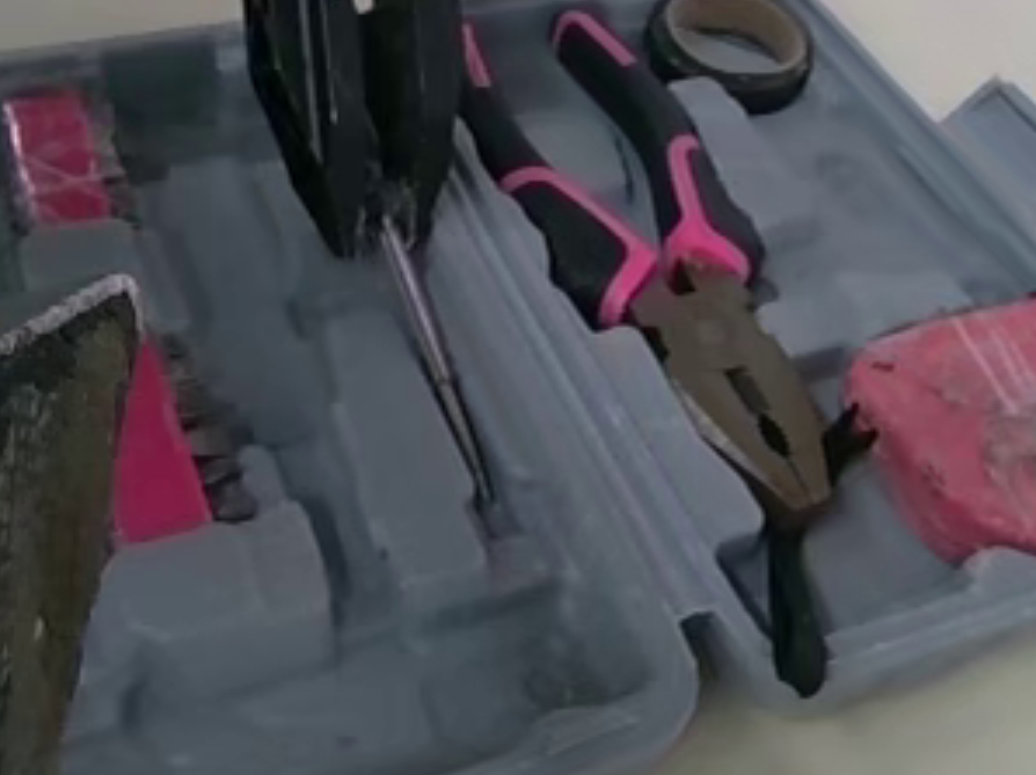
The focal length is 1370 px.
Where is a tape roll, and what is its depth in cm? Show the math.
Pixel: (703, 29)
Edge pixels: (656, 11), (807, 74)
Size in pixels = sqrt((807 - 656)**2 + (74 - 11)**2) = 164 px
Physical size ~ 4.1 cm
Depth = focal length * physical size / size in pixels = 1370 * 4.1 / 164 = 34.2 cm
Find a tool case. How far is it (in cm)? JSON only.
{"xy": [373, 672], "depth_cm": 22.7}
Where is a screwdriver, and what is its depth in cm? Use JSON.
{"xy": [432, 356], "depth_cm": 26.8}
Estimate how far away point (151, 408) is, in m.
0.248
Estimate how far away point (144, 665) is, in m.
0.220
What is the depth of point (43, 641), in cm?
8.0
